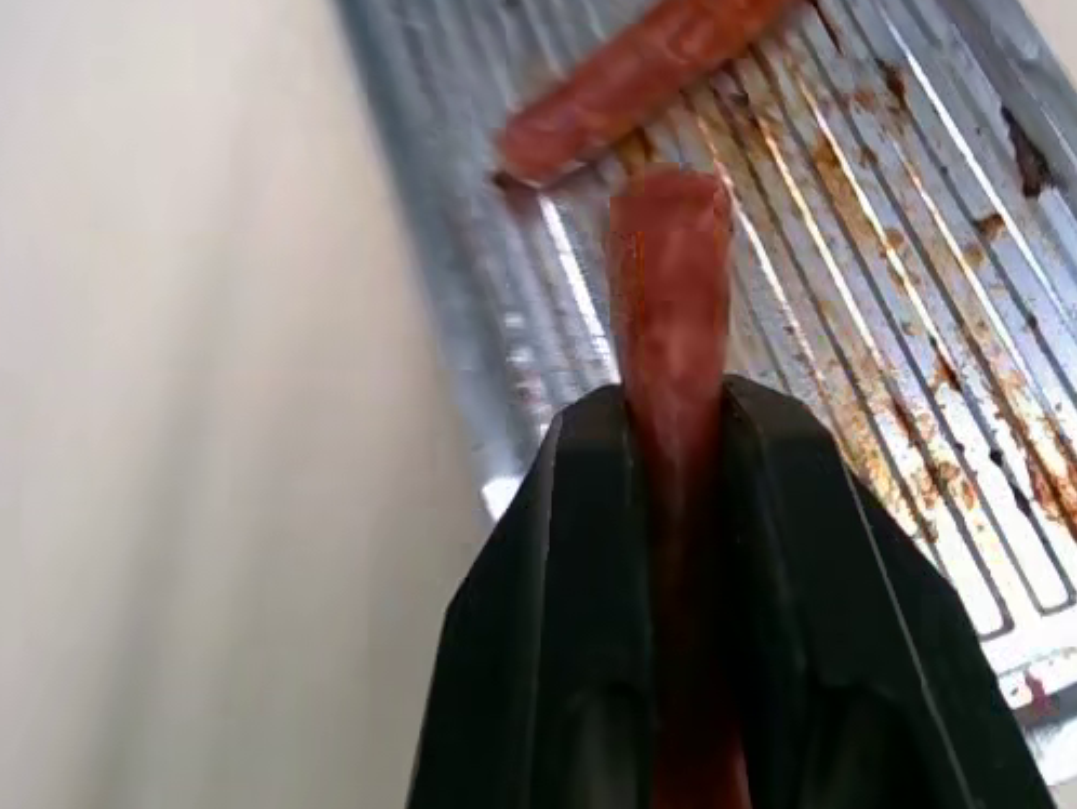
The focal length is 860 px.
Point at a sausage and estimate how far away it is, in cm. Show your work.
Position in the image: (710, 20)
Endpoints: (640, 20), (687, 85)
Size in the image = √((687 - 640)² + (85 - 20)²) = 80 px
Real size ≈ 1.7 cm
Depth = focal length · real size / size in the image = 860 · 1.7 / 80 = 18.3 cm
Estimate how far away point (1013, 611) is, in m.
0.160
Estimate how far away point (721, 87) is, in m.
0.194
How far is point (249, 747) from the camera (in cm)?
16.8
